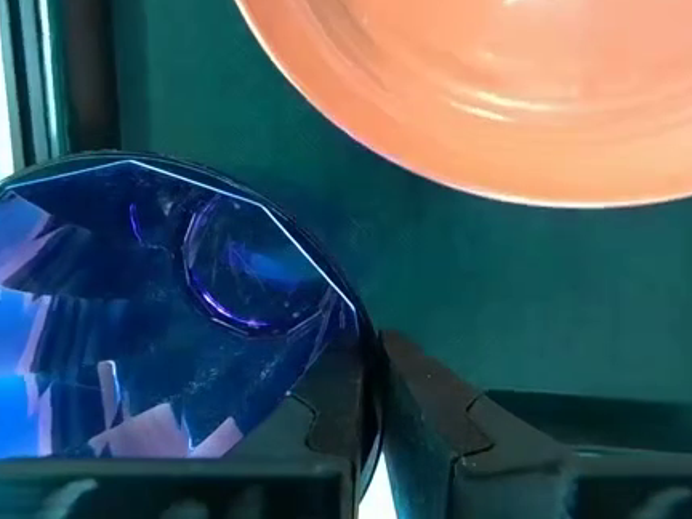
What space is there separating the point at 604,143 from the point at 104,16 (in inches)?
7.99

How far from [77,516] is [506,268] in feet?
0.621

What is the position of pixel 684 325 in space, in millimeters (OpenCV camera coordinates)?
(126, 25, 196)

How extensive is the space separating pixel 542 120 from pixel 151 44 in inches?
6.33

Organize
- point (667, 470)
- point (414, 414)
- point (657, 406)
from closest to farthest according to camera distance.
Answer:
point (667, 470), point (414, 414), point (657, 406)

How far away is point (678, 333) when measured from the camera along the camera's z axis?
0.645 feet

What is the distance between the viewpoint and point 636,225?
19.5 cm

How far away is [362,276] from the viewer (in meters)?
0.216

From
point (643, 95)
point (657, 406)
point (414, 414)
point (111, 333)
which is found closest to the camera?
point (414, 414)

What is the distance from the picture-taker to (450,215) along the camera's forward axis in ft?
0.678

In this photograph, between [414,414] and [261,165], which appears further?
[261,165]

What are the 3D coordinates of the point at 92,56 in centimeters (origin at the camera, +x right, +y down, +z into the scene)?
(-10.7, -8.5, 21.3)

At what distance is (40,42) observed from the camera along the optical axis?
207mm

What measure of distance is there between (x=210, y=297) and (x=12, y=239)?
1.73 inches

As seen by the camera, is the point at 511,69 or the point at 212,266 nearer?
the point at 212,266

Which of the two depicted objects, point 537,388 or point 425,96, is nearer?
point 425,96

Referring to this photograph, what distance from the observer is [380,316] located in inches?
8.54

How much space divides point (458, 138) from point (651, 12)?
0.079m

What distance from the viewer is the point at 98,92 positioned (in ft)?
0.711

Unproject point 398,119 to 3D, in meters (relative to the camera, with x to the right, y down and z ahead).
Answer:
(0.018, -0.048, 0.179)

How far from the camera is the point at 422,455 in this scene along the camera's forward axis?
2.79 inches

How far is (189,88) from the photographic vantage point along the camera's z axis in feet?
0.713

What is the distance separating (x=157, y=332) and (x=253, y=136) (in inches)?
4.64
